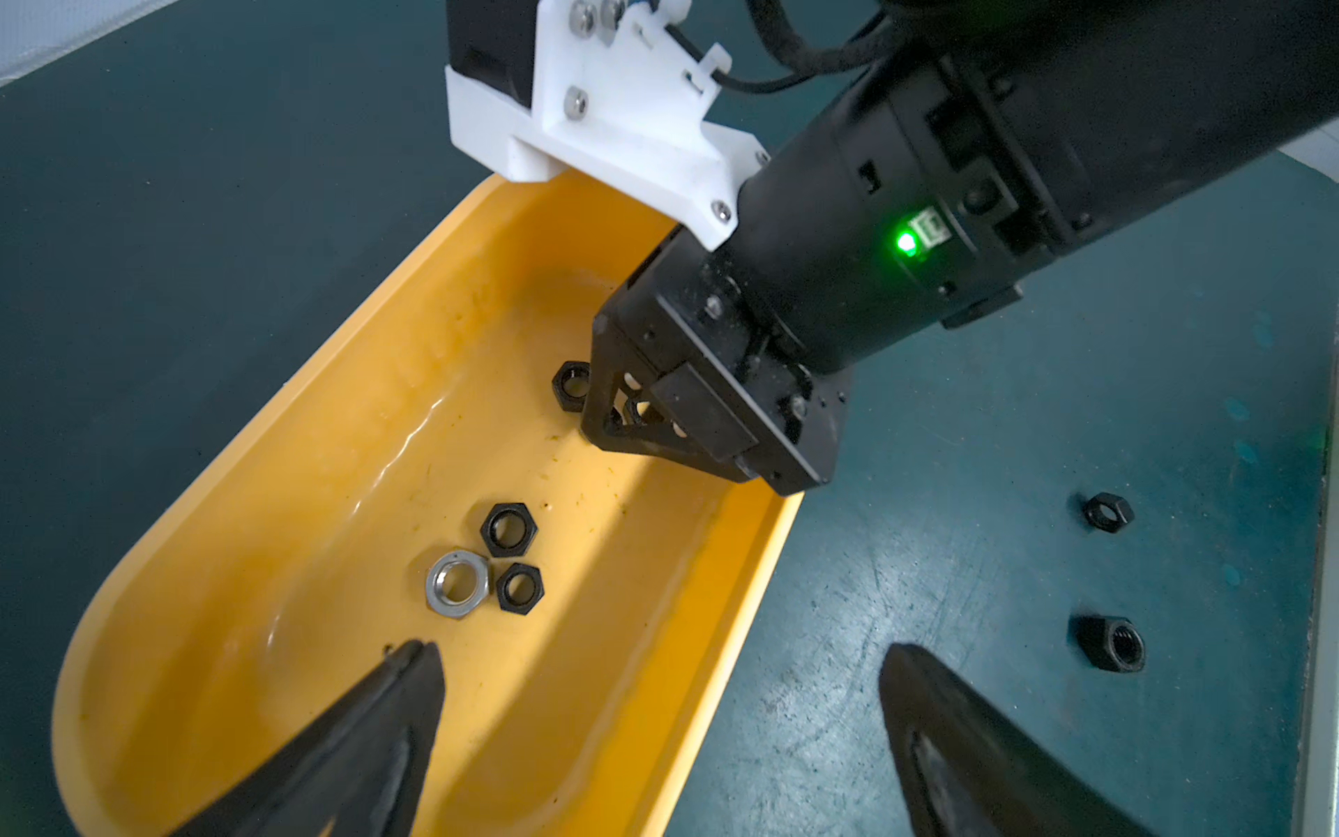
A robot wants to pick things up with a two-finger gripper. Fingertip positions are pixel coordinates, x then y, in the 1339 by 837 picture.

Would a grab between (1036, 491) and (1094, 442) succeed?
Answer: No

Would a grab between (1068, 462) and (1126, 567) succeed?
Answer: Yes

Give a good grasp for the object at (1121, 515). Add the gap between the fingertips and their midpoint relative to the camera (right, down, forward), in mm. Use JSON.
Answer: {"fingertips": [[1066, 537], [1125, 488]], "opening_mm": 58, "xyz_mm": [246, 57, 265]}

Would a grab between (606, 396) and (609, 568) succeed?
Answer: No

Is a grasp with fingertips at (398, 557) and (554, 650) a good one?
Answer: Yes

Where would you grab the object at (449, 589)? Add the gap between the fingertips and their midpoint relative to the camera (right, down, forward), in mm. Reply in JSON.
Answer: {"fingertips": [[464, 652], [519, 477]], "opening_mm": 69, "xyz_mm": [-72, 62, 200]}

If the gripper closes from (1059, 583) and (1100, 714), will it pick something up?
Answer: No

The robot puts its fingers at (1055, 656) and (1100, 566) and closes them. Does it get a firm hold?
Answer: No

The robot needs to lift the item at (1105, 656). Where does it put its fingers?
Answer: [[1086, 580], [1127, 708]]

